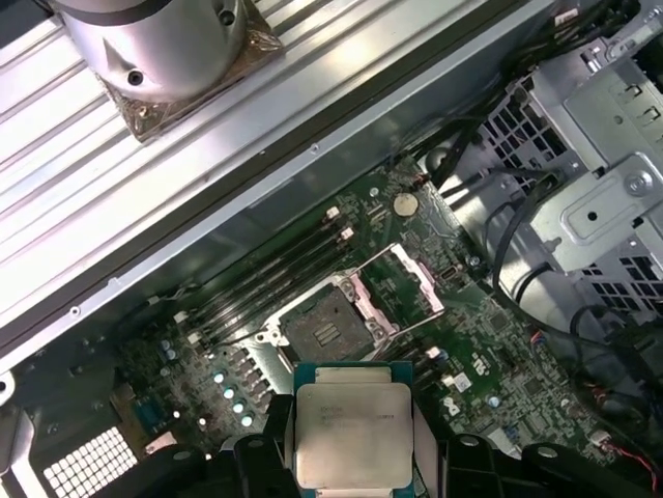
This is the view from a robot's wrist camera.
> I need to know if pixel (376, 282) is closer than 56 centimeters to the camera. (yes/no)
yes
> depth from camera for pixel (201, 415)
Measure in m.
0.334
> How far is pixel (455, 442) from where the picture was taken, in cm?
11.3
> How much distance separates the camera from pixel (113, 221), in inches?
14.6
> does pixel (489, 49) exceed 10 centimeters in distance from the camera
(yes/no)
yes
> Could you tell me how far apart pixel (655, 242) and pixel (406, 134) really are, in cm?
17.9
